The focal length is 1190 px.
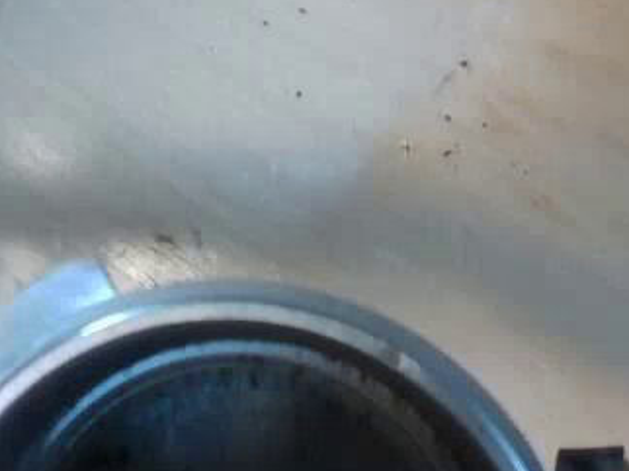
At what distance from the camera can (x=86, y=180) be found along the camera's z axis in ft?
0.83

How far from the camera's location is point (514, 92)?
236 millimetres

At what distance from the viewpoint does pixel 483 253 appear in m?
0.24

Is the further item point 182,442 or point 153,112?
point 153,112

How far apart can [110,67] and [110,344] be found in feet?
0.51

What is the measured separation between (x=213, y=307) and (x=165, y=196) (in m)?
0.15

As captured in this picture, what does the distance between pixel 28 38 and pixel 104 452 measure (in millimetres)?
158

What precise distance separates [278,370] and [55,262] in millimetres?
152

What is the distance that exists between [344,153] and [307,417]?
0.437 feet

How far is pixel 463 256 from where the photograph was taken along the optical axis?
0.790 feet

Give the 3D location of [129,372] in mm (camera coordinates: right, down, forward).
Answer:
(-17, 12, 107)

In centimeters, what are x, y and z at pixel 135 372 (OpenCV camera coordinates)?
(-1.6, 1.2, 10.8)

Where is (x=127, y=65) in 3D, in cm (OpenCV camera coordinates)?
(-3.9, -3.5, 24.7)

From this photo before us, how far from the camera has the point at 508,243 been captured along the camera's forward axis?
9.41 inches

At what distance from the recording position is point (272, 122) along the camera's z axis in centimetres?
24.4

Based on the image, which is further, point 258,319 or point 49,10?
point 49,10

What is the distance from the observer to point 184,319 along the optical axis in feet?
0.33

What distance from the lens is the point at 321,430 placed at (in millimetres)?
114

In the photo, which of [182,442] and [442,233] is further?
[442,233]

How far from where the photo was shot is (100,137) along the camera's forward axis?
0.25m

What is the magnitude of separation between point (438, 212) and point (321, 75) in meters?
0.04
